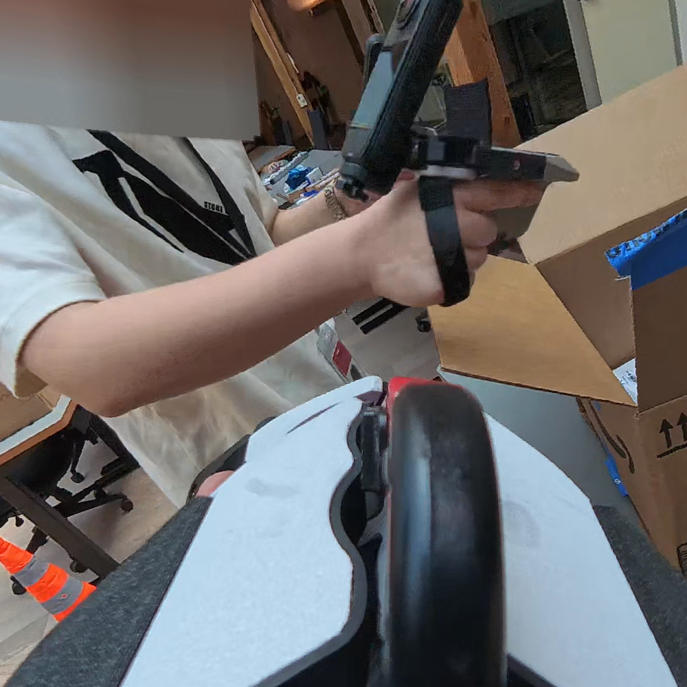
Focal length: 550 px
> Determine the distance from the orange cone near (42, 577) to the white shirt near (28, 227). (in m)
approximately 1.494 meters
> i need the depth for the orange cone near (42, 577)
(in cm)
approximately 163.0 centimeters
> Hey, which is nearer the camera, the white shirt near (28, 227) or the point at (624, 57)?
the white shirt near (28, 227)
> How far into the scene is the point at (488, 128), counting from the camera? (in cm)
approximately 235.1 centimeters
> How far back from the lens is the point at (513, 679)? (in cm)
approximately 5.9 centimeters
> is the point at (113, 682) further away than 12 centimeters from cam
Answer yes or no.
no
